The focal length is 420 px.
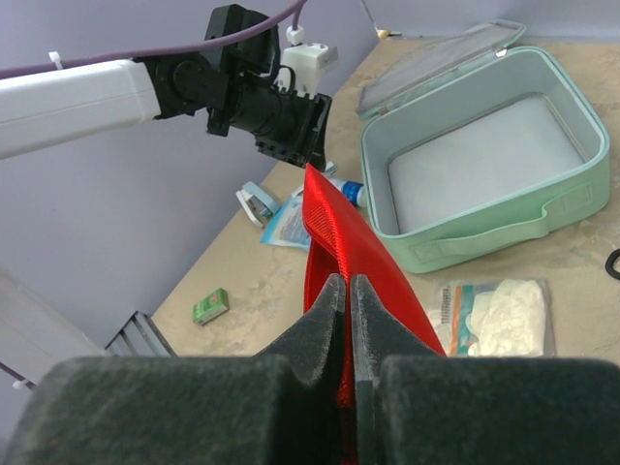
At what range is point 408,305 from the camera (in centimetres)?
17.9

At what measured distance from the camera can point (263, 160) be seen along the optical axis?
2.725ft

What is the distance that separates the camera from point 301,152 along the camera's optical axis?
54.8 cm

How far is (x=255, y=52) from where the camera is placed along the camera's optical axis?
457 mm

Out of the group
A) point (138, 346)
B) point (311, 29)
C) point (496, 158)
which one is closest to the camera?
point (496, 158)

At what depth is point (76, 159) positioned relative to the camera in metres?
0.650

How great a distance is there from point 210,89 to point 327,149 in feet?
1.119

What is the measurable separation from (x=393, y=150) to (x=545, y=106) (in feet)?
0.692

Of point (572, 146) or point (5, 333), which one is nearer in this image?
point (5, 333)

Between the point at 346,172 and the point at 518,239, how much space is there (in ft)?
1.062

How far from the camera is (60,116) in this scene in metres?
0.367

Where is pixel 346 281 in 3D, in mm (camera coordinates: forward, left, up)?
(137, -12, -16)

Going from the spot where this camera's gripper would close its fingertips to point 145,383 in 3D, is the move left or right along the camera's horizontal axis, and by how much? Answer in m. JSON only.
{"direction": "left", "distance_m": 0.027}

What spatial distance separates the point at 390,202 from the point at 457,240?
0.512 feet

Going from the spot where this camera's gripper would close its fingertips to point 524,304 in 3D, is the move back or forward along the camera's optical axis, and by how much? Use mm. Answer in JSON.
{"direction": "forward", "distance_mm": 247}

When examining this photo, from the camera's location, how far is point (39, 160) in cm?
62.3

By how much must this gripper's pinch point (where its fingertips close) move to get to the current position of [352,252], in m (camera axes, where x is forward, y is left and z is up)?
(0.012, -0.003, 0.010)

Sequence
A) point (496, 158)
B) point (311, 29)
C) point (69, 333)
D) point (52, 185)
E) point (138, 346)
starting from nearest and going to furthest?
1. point (69, 333)
2. point (496, 158)
3. point (52, 185)
4. point (138, 346)
5. point (311, 29)

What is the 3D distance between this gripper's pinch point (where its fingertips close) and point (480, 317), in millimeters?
329

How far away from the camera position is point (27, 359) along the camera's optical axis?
15.79 inches

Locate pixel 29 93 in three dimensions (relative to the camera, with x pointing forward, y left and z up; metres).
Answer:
(0.351, 0.218, 0.109)

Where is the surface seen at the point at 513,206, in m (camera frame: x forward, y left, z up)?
(0.398, -0.202, 0.026)

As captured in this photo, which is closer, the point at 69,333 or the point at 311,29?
the point at 69,333

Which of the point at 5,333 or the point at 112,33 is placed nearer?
the point at 5,333

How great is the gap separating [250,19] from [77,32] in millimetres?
297

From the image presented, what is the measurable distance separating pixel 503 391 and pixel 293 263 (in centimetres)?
60.8

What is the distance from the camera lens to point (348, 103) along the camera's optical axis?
2.605 ft
